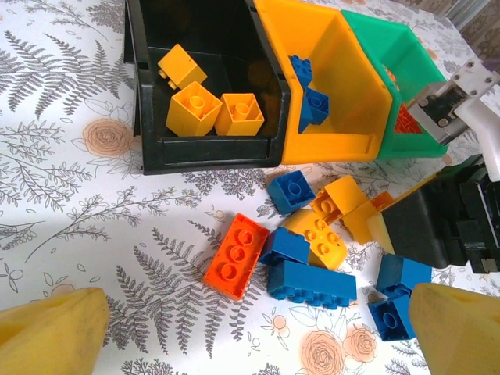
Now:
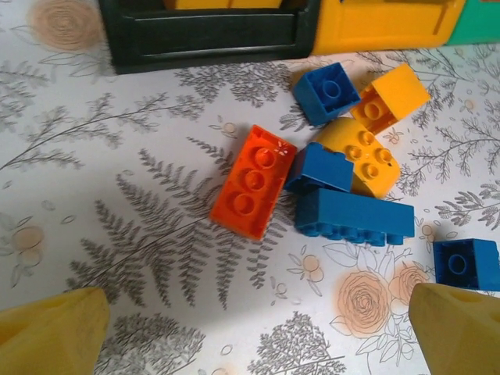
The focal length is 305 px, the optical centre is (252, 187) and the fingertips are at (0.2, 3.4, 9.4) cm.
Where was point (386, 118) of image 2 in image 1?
[336, 212]
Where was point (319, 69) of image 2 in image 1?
[285, 175]
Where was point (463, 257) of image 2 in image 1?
[392, 315]
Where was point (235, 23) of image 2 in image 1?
[228, 144]
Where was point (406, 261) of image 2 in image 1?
[356, 323]
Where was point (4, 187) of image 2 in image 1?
[51, 252]
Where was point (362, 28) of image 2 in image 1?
[315, 148]
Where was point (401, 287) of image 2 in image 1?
[353, 345]
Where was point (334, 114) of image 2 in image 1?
[297, 206]
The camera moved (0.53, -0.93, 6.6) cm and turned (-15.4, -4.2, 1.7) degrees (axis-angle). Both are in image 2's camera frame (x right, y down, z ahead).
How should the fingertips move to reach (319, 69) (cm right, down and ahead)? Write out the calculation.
Match in image 1: (285, 175)
Lens distortion: small
Without the rotation = (285, 175) rotated by (15.4, 4.2, -1.7) degrees = (309, 88)
Disparity in y = 88 - 69 = 19 px
Pixels from centre = 88 - 187 = -99 px
Depth = (focal length * move down - pixels from centre * move ahead) / disparity = (305 * (-0.93) - (-99) * 6.6) / 19 = (-283.65 - (-653.4)) / 19 = 369.75 / 19 = 19.5 cm
Right of the camera = (x - centre x) * depth / focal length = (319 - 252) * 19.5 / 305 = 4.3 cm
Down from the camera = (y - centre y) * depth / focal length = (69 - 187) * 19.5 / 305 = -7.5 cm
From the fingertips = (right, down, depth) - fingertips = (4.3, -7.5, 19.5) - (0.2, 3.4, 9.4) = (4.1, -10.9, 10.1) cm
Would the fingertips close on that exact spot? no
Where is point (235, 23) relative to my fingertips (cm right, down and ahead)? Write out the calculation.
Match in image 1: (228, 144)
Lens distortion: small
Without the rotation = (228, 144) rotated by (15.4, 4.2, -1.7) degrees = (247, 56)
Disparity in y = 56 - 23 = 33 px
Pixels from centre = 56 - 187 = -131 px
Depth = (focal length * move down - pixels from centre * move ahead) / disparity = (305 * (-0.93) - (-131) * 6.6) / 33 = (-283.65 - (-864.6)) / 33 = 580.95 / 33 = 17.6 cm
Right of the camera = (x - centre x) * depth / focal length = (235 - 252) * 17.6 / 305 = -1.0 cm
Down from the camera = (y - centre y) * depth / focal length = (23 - 187) * 17.6 / 305 = -9.5 cm
From the fingertips = (right, down, depth) - fingertips = (-1.0, -9.5, 17.6) - (0.2, 3.4, 9.4) = (-1.2, -12.9, 8.2) cm
Would the fingertips close on that exact spot? no
